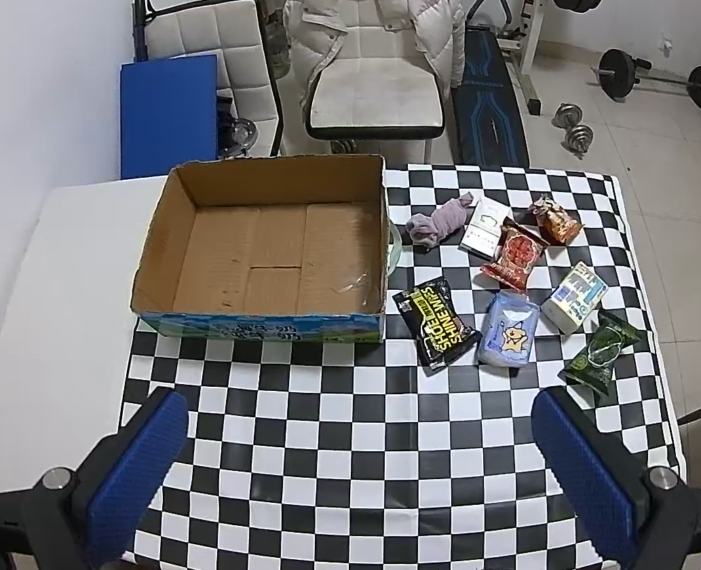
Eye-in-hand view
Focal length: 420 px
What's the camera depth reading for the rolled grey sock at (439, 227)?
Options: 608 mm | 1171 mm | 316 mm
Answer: 608 mm
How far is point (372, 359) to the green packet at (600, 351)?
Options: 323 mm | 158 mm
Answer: 323 mm
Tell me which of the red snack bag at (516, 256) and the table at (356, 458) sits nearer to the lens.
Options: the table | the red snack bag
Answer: the table
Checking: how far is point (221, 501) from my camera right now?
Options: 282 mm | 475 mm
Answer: 475 mm
